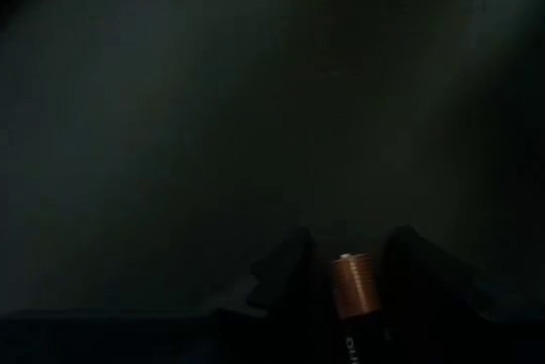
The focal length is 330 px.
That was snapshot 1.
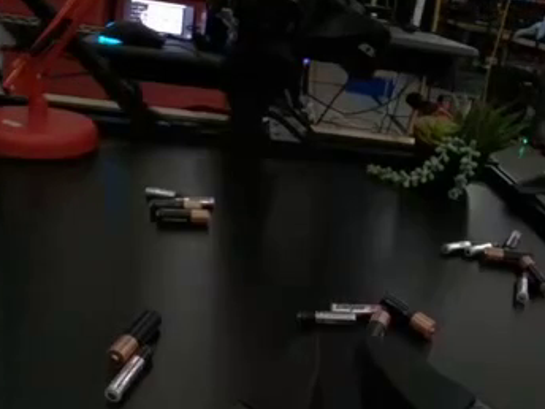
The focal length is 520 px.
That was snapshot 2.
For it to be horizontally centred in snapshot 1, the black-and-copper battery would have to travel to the left.
